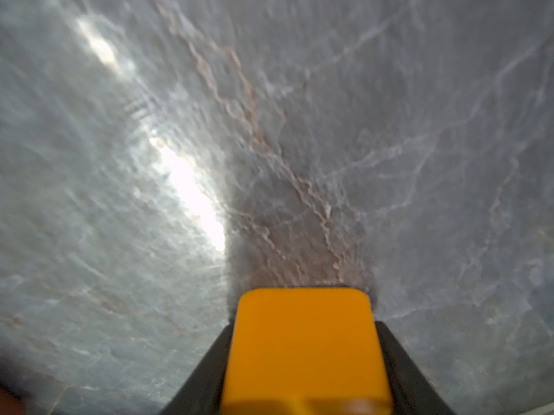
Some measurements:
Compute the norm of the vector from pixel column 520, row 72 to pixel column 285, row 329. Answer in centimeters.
roughly 8.5cm
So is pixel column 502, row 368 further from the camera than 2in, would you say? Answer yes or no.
yes
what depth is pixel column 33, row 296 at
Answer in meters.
roughly 0.091m
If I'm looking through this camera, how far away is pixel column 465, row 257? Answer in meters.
roughly 0.075m
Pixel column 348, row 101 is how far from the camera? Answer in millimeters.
roughly 50mm
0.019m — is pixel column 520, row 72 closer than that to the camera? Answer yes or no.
no
